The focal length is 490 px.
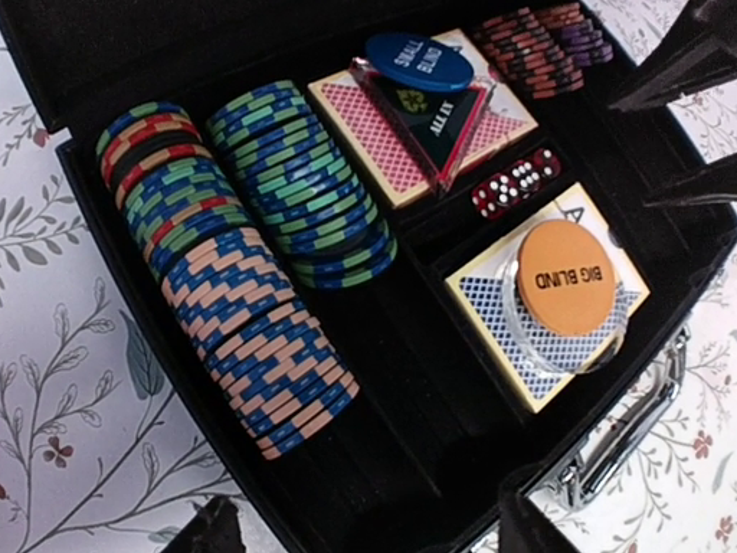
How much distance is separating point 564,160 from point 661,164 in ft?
0.261

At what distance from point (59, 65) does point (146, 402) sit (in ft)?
0.419

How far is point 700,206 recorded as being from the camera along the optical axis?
0.241m

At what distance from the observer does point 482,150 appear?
0.676 feet

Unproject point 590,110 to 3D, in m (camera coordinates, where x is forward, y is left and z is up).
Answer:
(0.239, -0.122, 0.091)

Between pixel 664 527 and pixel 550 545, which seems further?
pixel 664 527

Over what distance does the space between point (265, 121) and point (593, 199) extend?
0.169 metres

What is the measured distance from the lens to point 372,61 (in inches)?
7.36

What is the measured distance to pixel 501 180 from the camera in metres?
0.209

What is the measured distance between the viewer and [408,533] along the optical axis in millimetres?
155

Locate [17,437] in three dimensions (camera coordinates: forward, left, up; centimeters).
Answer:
(15.0, 13.5, -6.2)

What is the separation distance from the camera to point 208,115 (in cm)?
17.4

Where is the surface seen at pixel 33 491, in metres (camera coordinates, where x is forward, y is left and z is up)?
(0.146, 0.128, -0.083)

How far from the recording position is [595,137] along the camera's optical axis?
240 millimetres

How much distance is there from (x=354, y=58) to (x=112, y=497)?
0.199 m

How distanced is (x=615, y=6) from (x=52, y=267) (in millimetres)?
415

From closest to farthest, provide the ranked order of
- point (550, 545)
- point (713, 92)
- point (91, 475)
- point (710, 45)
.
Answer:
point (550, 545) < point (710, 45) < point (91, 475) < point (713, 92)

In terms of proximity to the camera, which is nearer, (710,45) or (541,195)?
(710,45)

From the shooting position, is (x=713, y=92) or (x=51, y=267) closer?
(x=51, y=267)

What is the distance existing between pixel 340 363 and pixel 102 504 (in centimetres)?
10.8

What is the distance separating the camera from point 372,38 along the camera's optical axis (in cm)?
19.7

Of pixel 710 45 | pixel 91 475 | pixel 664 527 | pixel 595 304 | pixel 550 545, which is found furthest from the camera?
pixel 664 527

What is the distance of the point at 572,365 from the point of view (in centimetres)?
17.9
